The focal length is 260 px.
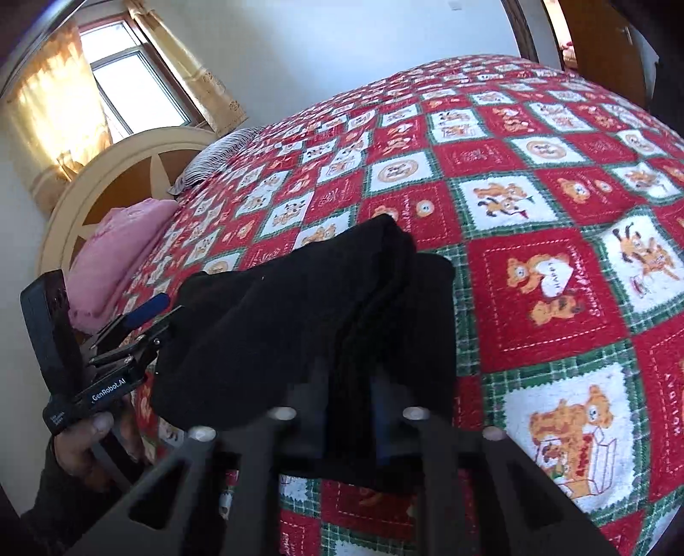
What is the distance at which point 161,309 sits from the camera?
23.4 centimetres

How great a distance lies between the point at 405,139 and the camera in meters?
0.347

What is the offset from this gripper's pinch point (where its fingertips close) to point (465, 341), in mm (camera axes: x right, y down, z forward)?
(68, -9, 9)

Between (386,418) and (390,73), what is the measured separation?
7.947 ft

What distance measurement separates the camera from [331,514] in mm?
119

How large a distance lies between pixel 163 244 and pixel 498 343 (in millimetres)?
867

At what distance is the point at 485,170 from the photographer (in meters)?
0.221

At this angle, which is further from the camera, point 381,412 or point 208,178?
point 208,178

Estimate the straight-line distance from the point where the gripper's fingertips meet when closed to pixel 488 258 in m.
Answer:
0.121

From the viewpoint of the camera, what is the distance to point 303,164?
1.578 feet

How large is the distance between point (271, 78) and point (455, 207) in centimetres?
246.4

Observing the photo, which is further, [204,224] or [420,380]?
[204,224]

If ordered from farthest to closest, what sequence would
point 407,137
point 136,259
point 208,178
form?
point 208,178
point 136,259
point 407,137

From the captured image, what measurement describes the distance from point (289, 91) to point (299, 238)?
7.656ft

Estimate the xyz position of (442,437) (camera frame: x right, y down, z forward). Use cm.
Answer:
(2.7, 4.0, 6.2)

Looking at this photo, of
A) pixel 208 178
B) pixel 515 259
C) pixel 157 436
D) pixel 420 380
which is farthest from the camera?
pixel 208 178

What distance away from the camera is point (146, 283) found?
19.84 inches

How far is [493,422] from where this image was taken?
10.5cm

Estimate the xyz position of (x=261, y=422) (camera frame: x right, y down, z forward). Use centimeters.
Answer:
(-2.5, 3.9, 7.0)

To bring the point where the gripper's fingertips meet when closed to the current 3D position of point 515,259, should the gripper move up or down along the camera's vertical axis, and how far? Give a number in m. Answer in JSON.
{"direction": "up", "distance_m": 0.060}

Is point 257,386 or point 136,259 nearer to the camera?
point 257,386

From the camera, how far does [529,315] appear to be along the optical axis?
4.94 inches

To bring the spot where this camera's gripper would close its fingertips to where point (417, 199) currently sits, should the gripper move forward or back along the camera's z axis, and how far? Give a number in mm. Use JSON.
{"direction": "forward", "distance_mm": 105}

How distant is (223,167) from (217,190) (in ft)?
1.175

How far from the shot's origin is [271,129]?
116.1 cm

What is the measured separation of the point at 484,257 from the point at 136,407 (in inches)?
19.18

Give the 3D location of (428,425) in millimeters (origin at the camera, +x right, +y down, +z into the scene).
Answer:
(25, 39, 67)
